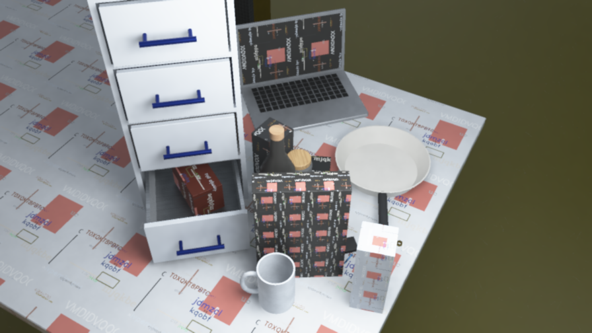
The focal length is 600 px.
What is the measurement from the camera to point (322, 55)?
5.768ft

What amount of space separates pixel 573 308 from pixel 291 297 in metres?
1.281

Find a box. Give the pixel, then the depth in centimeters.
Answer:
(303,219), 116.2 centimeters

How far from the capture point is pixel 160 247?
1.283 metres

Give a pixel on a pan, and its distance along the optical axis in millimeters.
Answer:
(382, 162), 1550 millimeters

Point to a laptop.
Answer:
(297, 71)

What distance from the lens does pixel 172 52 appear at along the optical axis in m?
1.115

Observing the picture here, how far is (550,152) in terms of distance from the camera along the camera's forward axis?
8.464 ft

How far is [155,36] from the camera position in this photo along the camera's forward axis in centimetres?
108.3

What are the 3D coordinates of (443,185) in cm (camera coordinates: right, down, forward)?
(37.2, 4.7, 150.2)

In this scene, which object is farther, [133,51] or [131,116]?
[131,116]

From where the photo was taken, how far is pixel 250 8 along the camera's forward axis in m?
2.301

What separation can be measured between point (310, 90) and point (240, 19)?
744 mm

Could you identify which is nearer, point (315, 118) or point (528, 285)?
point (315, 118)

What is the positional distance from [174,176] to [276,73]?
0.483m

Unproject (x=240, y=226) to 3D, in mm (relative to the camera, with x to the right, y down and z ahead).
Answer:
(-119, 129, 1284)

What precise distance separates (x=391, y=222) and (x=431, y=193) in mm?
144

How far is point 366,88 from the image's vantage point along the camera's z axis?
1768 millimetres

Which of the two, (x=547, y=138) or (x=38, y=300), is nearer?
(x=38, y=300)

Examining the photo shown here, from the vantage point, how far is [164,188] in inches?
57.83
